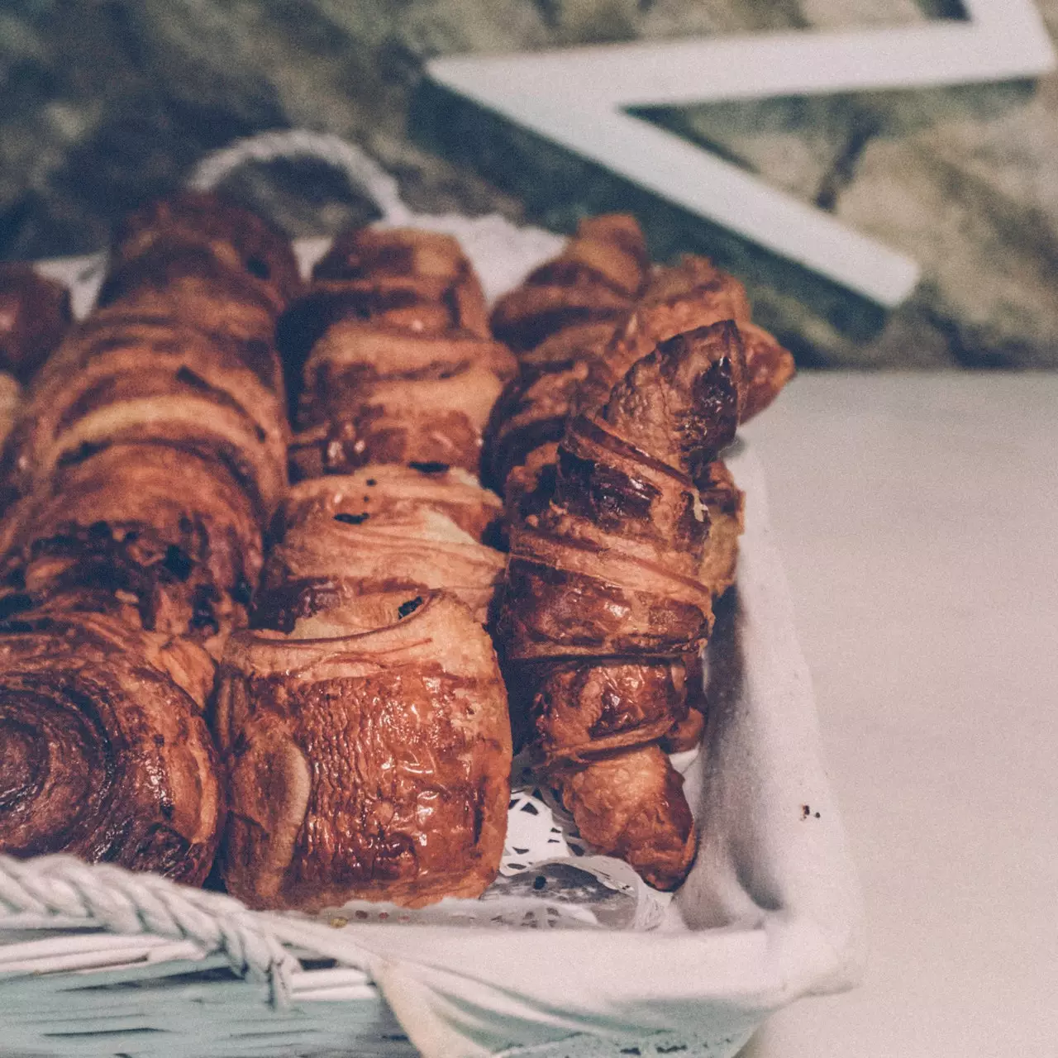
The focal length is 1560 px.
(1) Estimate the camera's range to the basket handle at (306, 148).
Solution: Roughly 769 millimetres.
